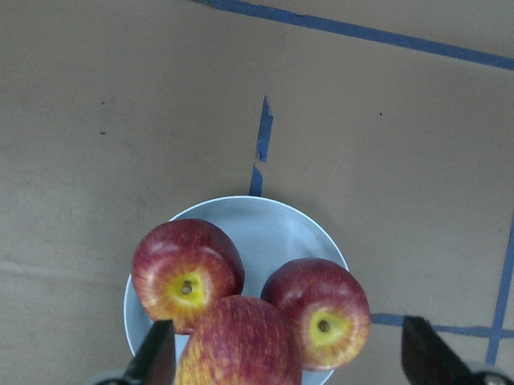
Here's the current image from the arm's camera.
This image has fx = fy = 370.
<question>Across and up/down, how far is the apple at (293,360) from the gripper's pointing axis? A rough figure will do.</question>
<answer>right 0.01 m, then down 0.04 m</answer>
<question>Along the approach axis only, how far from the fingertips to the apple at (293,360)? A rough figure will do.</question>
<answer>0.04 m</answer>
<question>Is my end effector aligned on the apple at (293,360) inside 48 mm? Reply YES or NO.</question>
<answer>YES</answer>
